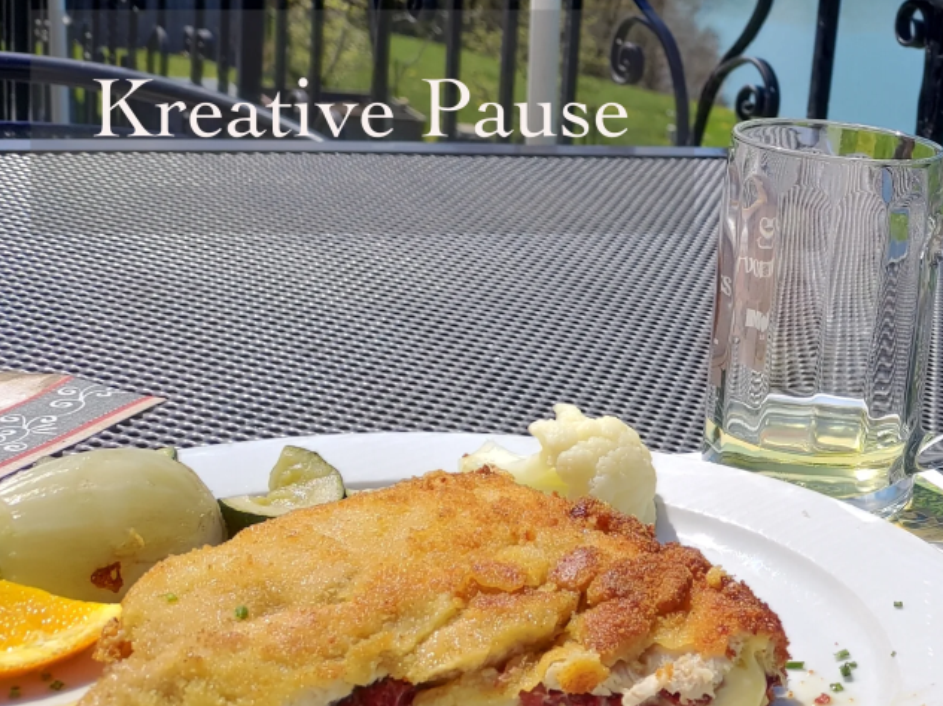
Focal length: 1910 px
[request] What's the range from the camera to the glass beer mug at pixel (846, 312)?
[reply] 0.558 metres.
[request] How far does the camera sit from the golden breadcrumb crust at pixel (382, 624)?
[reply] 0.444 metres.
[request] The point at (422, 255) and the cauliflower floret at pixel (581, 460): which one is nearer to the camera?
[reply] The cauliflower floret at pixel (581, 460).
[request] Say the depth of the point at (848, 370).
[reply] 0.564 metres.
